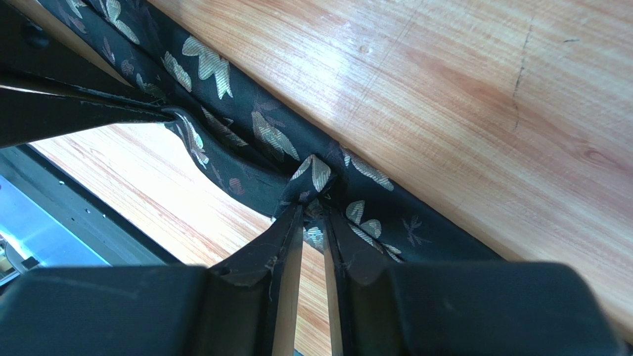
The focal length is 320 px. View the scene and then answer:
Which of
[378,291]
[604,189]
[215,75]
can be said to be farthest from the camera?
[215,75]

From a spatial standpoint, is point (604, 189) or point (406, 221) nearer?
point (604, 189)

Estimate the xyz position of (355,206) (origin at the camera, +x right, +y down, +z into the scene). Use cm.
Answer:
(1.9, 1.3, 14.1)

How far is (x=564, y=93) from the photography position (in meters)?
0.09

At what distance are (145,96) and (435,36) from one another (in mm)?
130

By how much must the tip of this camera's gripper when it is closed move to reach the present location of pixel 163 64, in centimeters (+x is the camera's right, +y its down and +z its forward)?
(-7.4, -7.4, 1.0)

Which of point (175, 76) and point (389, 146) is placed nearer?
point (389, 146)

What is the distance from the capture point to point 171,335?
30 mm

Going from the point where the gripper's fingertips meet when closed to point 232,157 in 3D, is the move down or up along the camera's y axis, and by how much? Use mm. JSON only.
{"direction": "up", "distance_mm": 26}

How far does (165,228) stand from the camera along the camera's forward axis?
28.2cm

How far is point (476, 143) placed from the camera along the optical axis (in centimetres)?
10.7

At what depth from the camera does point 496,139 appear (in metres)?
0.10

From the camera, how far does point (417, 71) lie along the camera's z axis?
105 millimetres

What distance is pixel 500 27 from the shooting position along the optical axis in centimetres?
8.8

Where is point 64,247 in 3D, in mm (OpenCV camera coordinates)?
(-416, 119, 529)

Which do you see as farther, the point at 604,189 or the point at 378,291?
the point at 604,189

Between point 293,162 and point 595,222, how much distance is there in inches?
4.40

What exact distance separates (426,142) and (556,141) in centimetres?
3.8

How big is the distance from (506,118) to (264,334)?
93mm

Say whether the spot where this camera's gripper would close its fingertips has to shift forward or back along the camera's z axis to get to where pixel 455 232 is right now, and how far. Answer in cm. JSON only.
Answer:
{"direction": "back", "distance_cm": 2.4}

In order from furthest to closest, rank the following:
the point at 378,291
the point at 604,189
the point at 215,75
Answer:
the point at 215,75 → the point at 604,189 → the point at 378,291

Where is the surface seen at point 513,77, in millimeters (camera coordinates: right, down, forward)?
(59, -29, 92)

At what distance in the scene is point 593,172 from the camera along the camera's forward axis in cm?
9.4

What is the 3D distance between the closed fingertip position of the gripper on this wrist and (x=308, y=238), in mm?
18

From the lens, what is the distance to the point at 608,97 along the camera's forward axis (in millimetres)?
84

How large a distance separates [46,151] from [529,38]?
42.6 cm

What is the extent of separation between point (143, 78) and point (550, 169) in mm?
188
